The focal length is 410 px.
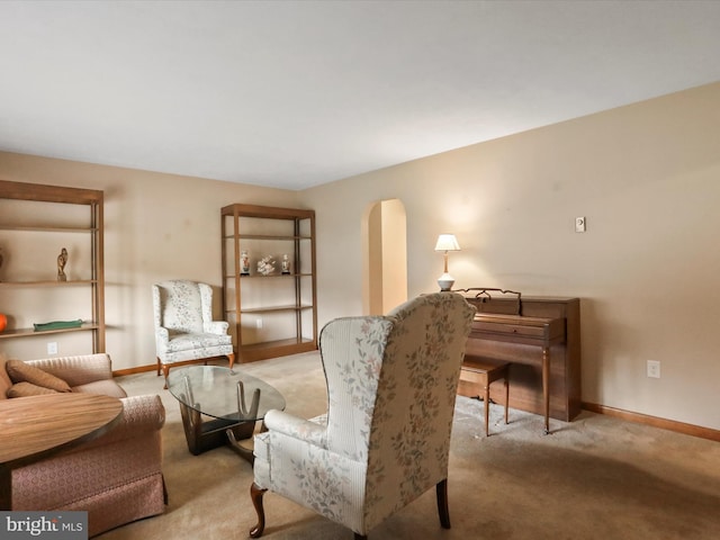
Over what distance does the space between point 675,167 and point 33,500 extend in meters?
3.92

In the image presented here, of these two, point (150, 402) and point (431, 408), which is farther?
point (150, 402)

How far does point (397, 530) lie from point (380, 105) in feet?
8.31

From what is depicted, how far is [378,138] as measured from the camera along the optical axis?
3.64 m

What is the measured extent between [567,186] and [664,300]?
1072 mm

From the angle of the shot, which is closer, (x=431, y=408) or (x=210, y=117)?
(x=431, y=408)

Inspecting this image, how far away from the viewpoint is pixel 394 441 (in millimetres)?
1468

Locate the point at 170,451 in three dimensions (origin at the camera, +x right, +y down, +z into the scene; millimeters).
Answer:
(-1197, 1147, 2596)

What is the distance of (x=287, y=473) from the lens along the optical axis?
5.28 feet

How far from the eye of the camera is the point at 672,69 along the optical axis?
2396mm

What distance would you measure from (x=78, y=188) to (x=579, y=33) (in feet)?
14.4

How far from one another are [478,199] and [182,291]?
11.1ft

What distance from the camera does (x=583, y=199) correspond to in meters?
3.16

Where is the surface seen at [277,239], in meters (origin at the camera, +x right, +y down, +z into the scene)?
(-1.13, -0.42, 5.64)

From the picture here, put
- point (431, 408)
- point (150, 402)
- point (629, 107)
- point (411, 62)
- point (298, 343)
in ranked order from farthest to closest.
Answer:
point (298, 343), point (629, 107), point (411, 62), point (150, 402), point (431, 408)

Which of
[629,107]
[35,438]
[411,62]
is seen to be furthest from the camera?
[629,107]

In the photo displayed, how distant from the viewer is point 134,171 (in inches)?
180

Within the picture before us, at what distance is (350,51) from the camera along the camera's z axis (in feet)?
7.08

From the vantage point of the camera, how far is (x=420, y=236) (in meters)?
4.37

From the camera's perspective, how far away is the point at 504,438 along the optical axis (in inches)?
107

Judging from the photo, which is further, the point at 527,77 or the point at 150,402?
the point at 527,77

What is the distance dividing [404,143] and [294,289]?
2.93 meters

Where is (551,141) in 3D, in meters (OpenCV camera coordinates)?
(1.55, -1.04, 3.32)
